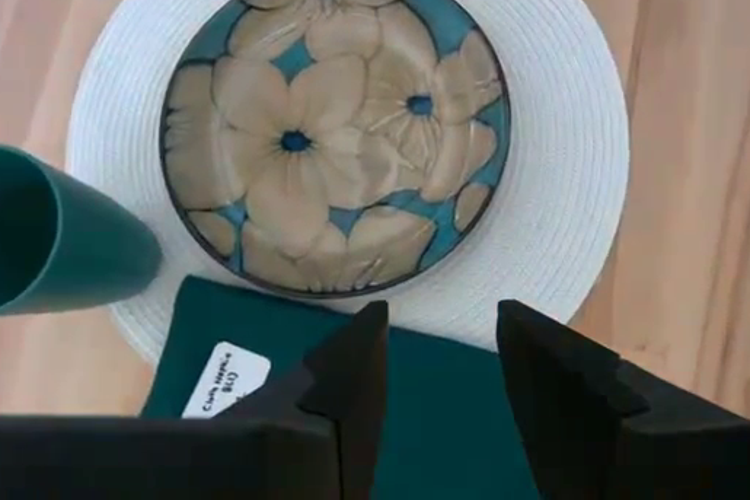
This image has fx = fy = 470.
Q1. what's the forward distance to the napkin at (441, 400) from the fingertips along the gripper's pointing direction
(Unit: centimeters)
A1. 12.8 centimeters

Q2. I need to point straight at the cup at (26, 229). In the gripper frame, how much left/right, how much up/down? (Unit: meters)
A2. left 0.220 meters, down 0.027 meters

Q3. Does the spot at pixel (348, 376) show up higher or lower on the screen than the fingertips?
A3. lower

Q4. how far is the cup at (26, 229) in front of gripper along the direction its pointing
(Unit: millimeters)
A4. 150 millimeters

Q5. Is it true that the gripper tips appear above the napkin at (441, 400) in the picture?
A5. yes

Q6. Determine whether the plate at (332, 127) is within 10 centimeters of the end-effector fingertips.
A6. no

